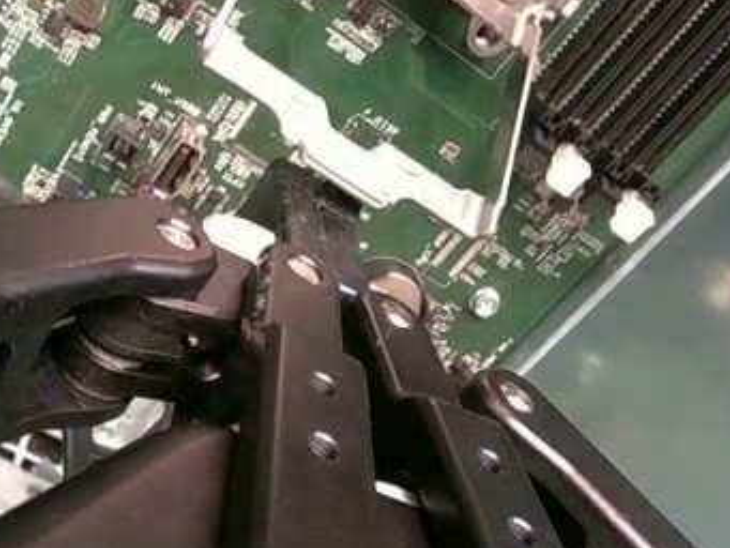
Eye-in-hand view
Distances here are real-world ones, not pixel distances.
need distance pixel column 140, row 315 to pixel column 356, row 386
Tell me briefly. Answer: Roughly 31mm in a straight line.
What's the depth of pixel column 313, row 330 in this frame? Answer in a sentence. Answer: The camera is 108mm from pixel column 313, row 330.
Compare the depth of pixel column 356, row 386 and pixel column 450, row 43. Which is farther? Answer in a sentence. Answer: That would be pixel column 450, row 43.
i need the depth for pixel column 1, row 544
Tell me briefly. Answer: Looks like 62mm.
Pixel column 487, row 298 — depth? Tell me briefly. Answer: Roughly 228mm.
